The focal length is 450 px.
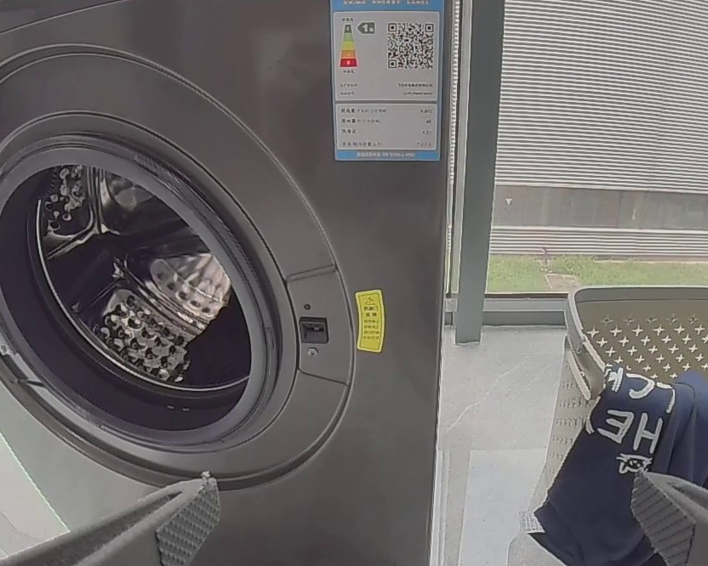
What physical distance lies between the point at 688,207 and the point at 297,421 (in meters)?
1.188

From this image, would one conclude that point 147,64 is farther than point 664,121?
No

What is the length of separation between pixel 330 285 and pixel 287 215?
6.0cm

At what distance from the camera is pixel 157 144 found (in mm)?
302

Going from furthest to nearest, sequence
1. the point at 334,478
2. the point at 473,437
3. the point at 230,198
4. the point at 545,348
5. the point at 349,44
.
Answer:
1. the point at 545,348
2. the point at 473,437
3. the point at 334,478
4. the point at 230,198
5. the point at 349,44

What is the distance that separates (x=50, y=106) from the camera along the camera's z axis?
0.987 ft

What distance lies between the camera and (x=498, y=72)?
31.02 inches

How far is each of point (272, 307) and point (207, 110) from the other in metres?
0.154

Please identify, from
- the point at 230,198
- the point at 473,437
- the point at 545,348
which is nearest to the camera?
the point at 230,198

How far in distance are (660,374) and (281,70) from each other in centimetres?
75.5

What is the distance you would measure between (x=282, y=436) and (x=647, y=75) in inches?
43.36

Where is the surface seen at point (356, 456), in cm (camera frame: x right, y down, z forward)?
(0.0, 16.5, 40.9)

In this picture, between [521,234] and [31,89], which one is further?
[521,234]

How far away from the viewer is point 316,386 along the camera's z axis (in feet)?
1.247

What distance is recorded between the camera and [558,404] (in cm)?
64.3

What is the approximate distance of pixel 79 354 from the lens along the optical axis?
1.618ft

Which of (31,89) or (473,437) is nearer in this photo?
(31,89)

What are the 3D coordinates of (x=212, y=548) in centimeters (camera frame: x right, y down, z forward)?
(-20.2, 36.3, 55.5)

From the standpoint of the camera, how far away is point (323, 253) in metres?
0.317

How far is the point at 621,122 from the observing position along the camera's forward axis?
0.925 meters

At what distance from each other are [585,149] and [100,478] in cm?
116.1

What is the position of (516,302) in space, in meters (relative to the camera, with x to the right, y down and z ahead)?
(0.435, 0.056, 1.138)

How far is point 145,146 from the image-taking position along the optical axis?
0.306 m
